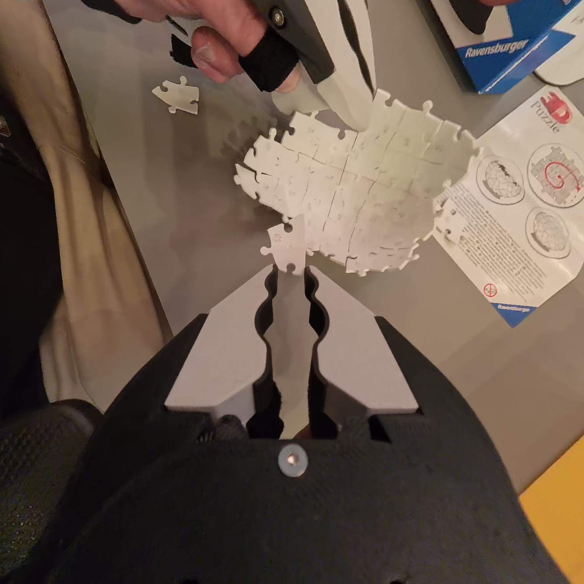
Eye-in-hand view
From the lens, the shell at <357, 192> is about 7.8 inches away.
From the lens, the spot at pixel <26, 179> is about 6.7 inches away.
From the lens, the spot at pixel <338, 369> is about 2.9 inches away.
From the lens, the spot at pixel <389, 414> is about 2.5 inches away.
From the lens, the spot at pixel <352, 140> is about 7.5 inches away.
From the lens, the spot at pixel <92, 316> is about 7.4 inches away.
